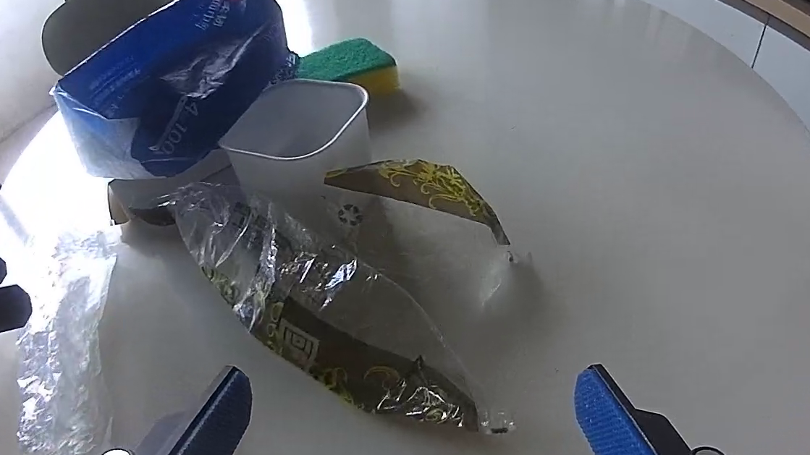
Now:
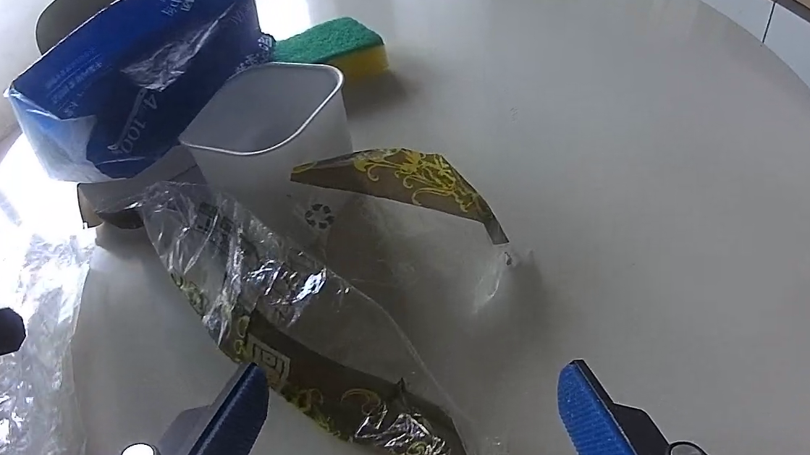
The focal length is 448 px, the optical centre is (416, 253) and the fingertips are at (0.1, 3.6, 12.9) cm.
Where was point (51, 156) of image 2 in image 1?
[95, 153]
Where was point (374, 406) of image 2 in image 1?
[394, 381]
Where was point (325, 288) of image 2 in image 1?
[355, 276]
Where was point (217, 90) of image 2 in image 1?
[253, 101]
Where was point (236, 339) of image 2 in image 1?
[269, 324]
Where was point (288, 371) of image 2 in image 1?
[316, 352]
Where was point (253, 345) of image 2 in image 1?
[285, 328]
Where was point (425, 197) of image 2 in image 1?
[439, 202]
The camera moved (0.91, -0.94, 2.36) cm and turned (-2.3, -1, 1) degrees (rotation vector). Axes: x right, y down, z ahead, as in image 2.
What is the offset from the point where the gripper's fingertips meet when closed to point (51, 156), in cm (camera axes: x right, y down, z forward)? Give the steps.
Same point in image 1: (95, 153)
Lens distortion: too large to triangulate
Depth ≈ 14.1 cm
Right of the camera ≈ -15.7 cm
Down from the camera ≈ -4.2 cm
Offset = (right, down, depth) - fingertips = (-15.7, -4.2, 14.1) - (0.1, 3.6, 12.9) = (-15.8, -7.8, 1.2) cm
Between the fingers? no
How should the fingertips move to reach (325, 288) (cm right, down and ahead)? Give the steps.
Same point in image 1: (355, 276)
Lens distortion: small
With the camera's turn undone = (355, 276) rotated by (2.3, 1, -1) degrees = (363, 259)
Parallax in x = 363 - 325 = 38 px
Pixels from centre = 363 - 416 = -53 px
Depth = (focal length · move right - pixels from centre · move ahead) / parallax = (448 · 0.91 - (-53) · 2.36) / 38 = (407.68 - (-125.08)) / 38 = 532.76 / 38 = 14.0 cm
Right of the camera = (x - centre x) · depth / focal length = (325 - 416) · 14.0 / 448 = -2.8 cm
Down from the camera = (y - centre y) · depth / focal length = (288 - 253) · 14.0 / 448 = 1.1 cm
Offset = (right, down, depth) - fingertips = (-2.8, 1.1, 14.0) - (0.1, 3.6, 12.9) = (-2.9, -2.5, 1.1) cm
Between the fingers? no
